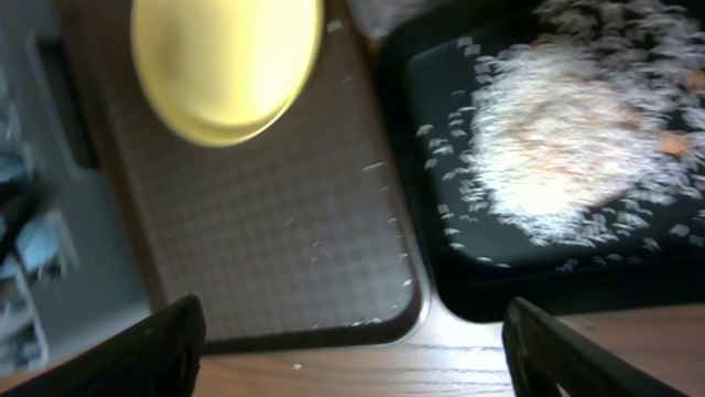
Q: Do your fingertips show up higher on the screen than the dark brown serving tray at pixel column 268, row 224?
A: No.
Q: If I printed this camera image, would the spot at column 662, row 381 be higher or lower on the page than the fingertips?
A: Lower.
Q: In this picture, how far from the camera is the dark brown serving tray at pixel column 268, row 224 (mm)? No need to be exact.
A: 315 mm.
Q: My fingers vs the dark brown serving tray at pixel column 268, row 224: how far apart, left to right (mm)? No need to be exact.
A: Left 73 mm.
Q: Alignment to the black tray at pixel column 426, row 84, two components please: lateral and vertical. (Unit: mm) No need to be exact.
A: Right 52 mm; up 40 mm.
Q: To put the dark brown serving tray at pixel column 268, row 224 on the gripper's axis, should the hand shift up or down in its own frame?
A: Down.
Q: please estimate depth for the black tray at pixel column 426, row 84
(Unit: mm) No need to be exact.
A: 246 mm.
